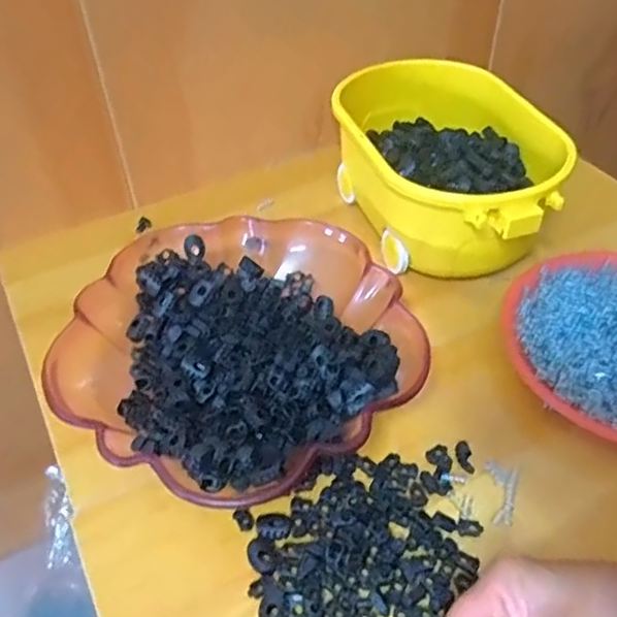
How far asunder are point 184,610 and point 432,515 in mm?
162

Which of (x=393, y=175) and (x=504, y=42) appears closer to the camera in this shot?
(x=393, y=175)

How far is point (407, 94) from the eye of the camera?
0.652 m

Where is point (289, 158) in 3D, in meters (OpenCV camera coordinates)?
(-0.024, -0.188, 0.791)

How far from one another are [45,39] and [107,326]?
251 millimetres

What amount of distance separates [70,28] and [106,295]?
232 mm

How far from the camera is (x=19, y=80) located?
1.771 ft

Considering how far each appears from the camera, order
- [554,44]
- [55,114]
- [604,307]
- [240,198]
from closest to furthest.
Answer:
[604,307] < [55,114] < [240,198] < [554,44]

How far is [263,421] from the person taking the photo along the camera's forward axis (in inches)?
16.23

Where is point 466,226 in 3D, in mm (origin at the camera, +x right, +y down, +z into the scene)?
(124, -64, 496)

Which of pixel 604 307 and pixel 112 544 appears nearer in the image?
pixel 112 544

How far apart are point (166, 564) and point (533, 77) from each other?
4.571ft

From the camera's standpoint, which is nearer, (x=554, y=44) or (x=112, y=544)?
(x=112, y=544)

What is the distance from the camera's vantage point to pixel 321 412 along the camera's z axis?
419mm

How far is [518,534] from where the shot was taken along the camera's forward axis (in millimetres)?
399

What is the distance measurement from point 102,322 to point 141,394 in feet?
0.212

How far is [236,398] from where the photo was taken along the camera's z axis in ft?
1.411

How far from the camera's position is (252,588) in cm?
37.6

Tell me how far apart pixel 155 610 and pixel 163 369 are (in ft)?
0.550

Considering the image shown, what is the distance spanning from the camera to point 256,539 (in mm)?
395

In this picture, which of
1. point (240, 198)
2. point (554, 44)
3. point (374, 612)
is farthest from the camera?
point (554, 44)

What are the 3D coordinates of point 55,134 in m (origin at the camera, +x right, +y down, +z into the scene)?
(-0.229, -0.157, 0.571)

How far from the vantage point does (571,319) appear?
490 mm
